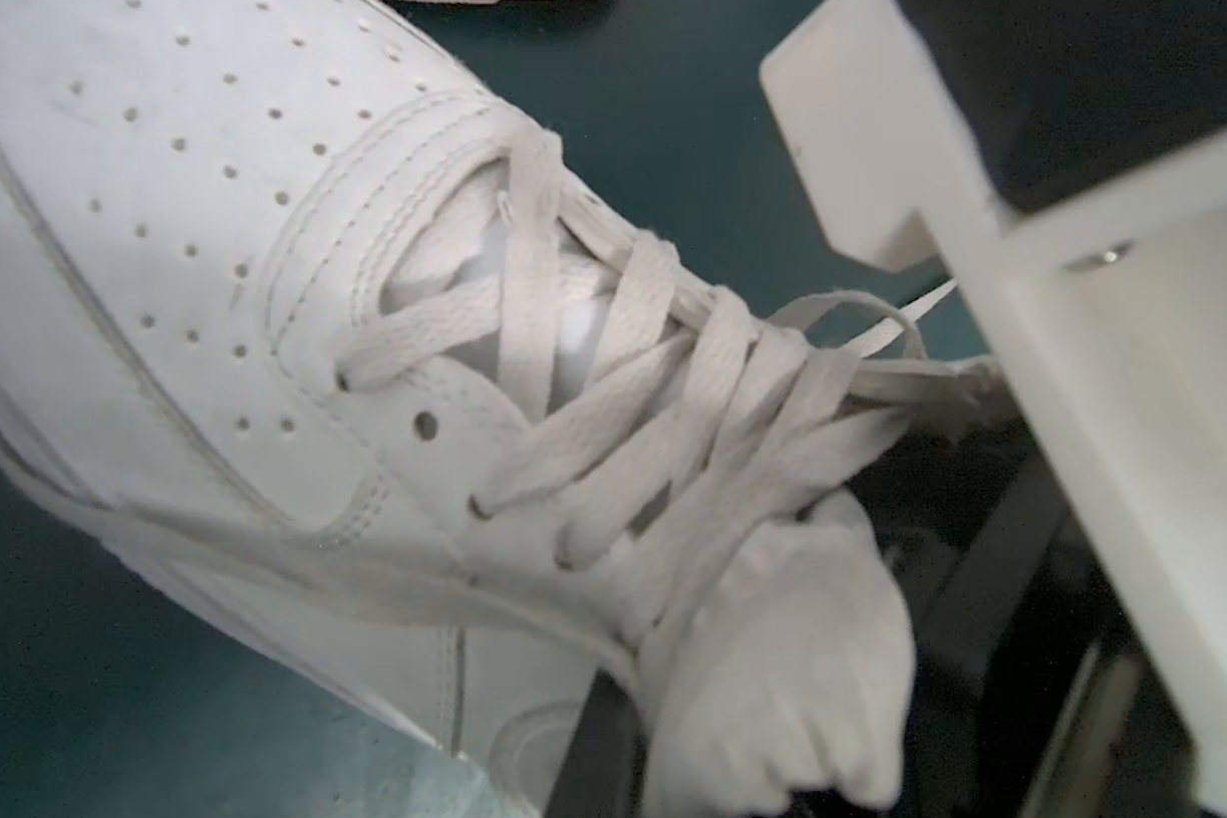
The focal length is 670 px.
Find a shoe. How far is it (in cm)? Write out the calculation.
Location: (330, 356)
Edges: (249, 644), (551, 135)
Size in pixels = √((551 - 249)² + (644 - 135)²) = 592 px
Physical size ≈ 9.4 cm
Depth = focal length × physical size / size in pixels = 670 × 9.4 / 592 = 10.6 cm
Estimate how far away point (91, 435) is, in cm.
9.8
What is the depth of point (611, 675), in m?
0.09
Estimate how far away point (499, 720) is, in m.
0.10
